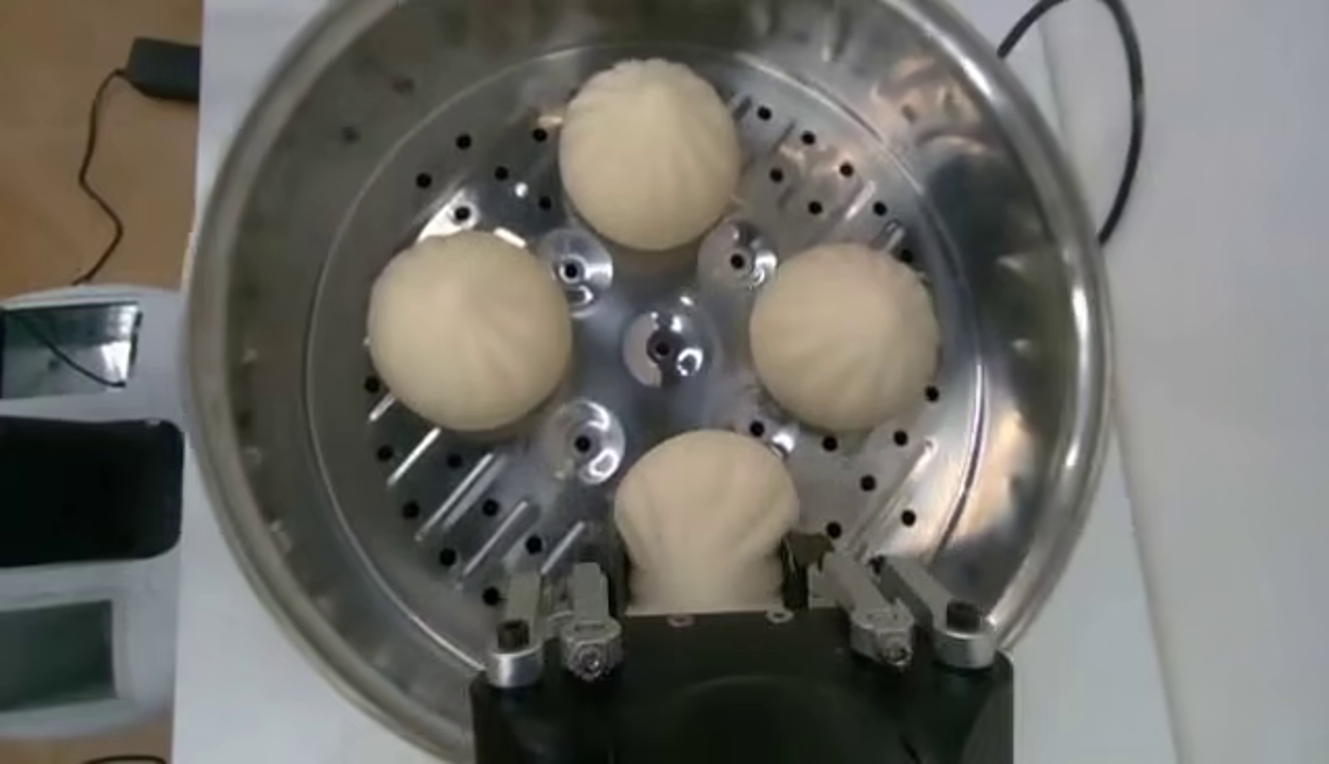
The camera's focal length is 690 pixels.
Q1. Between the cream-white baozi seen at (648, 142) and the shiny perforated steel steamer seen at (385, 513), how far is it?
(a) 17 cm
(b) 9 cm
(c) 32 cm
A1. (a) 17 cm

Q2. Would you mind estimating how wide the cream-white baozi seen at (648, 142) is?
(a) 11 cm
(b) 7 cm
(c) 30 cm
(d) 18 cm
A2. (b) 7 cm

